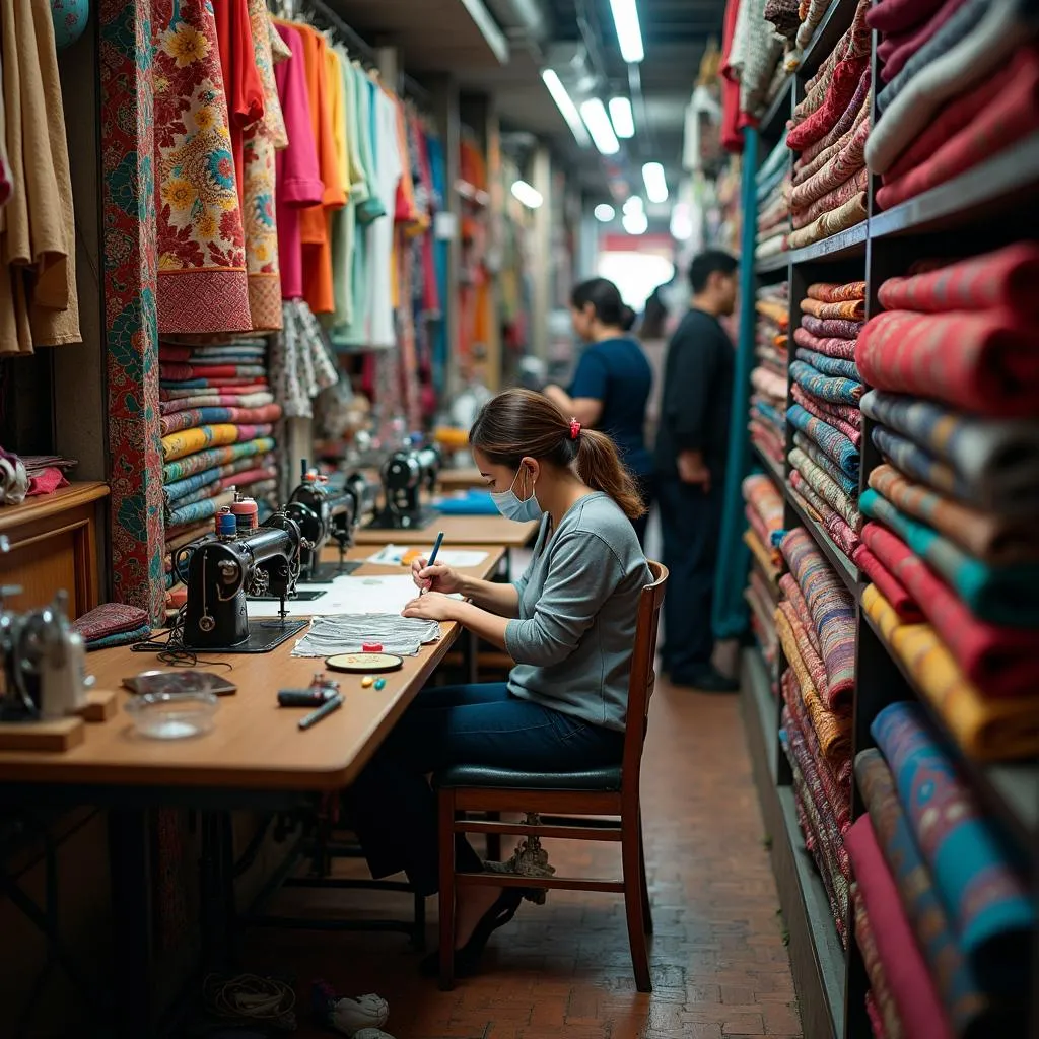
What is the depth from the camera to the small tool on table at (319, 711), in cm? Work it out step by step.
Opposite edges: (299, 729), (343, 696)
Actual span parallel to the image plane: about 9.8 cm
Span in pixels = sqrt((343 - 299)^2 + (729 - 696)^2) = 55 px
Focal length: about 1300 px
Depth = focal length * actual span / span in pixels = 1300 * 9.8 / 55 = 231.6 cm
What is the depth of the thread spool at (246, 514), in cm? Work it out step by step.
Opposite edges: (239, 493), (239, 531)
Actual span parallel to the image plane: about 9.1 cm
Span in pixels = 531 - 493 = 38 px
Depth = focal length * actual span / span in pixels = 1300 * 9.1 / 38 = 311.3 cm
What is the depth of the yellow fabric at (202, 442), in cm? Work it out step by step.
Opposite edges: (163, 451), (242, 428)
Actual span parallel to the image plane: about 22.8 cm
Span in pixels = sqrt((242 - 163)^2 + (451 - 428)^2) = 82 px
Depth = focal length * actual span / span in pixels = 1300 * 22.8 / 82 = 361.5 cm
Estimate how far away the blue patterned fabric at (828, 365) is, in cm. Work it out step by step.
Opposite edges: (795, 356), (858, 373)
Actual span parallel to the image plane: about 15.9 cm
Span in pixels = sqrt((858 - 795)^2 + (373 - 356)^2) = 65 px
Depth = focal length * actual span / span in pixels = 1300 * 15.9 / 65 = 318.0 cm
